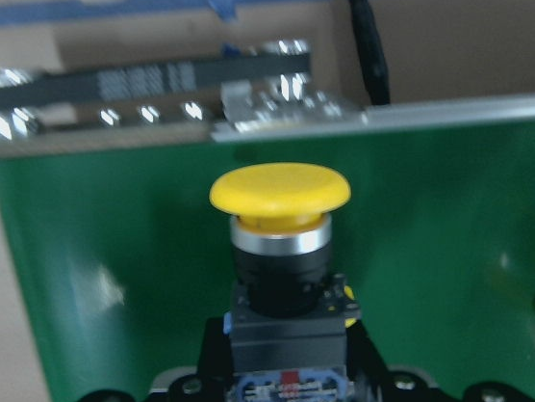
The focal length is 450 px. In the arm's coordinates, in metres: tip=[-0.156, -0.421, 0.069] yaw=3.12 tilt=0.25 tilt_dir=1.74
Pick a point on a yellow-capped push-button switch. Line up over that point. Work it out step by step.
Yellow-capped push-button switch: pixel (274, 197)
Where the gripper would land: (282, 343)
Gap right in the image ≈ -0.004 m
Gap up in the image ≈ 0.062 m
Image right, in the arm's axes = (cos(yaw), sin(yaw)) = (cos(3.12), sin(3.12)) = (-1.000, 0.022)
Image up, in the arm's axes = (-sin(yaw), cos(yaw)) = (-0.022, -1.000)
Move = gap right * image right + gap up * image up = -0.004 * (-1.000, 0.022) + 0.062 * (-0.022, -1.000) = (0.003, -0.062) m
New position = tip + move = (-0.156, -0.421) + (0.003, -0.062) = (-0.153, -0.483) m
Length of the move = sqrt(0.003^2 + (-0.062)^2) = 0.062 m
Lined up before moving (within 0.02 m)? 0.062 >= 0.02, so no
